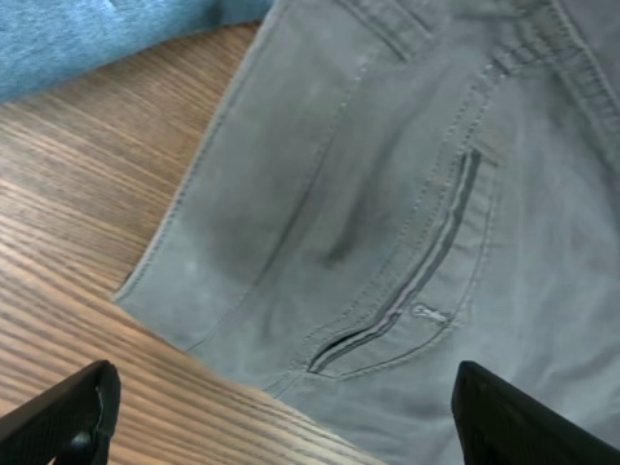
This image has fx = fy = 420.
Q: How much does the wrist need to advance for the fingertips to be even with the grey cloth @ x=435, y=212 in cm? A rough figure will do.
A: 13
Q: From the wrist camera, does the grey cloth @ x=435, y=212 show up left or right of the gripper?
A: right
